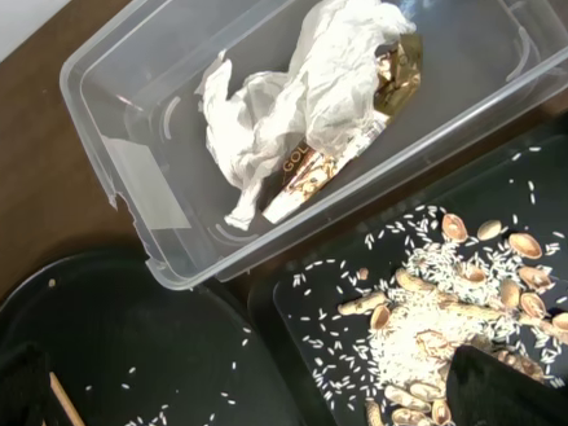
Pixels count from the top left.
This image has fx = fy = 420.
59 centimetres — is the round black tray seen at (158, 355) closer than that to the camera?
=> Yes.
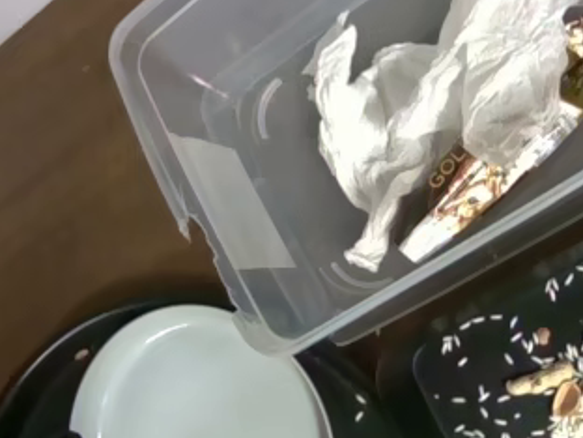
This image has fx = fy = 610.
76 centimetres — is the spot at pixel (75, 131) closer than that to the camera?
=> Yes.
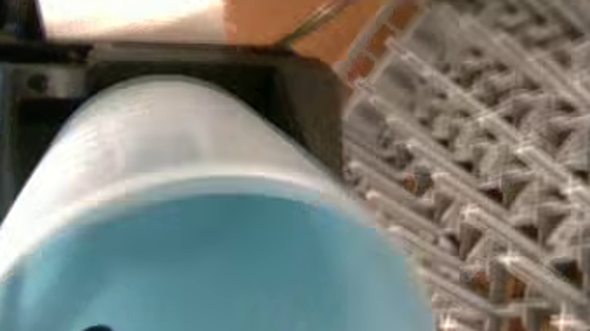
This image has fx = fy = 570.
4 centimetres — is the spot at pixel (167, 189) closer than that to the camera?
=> No.
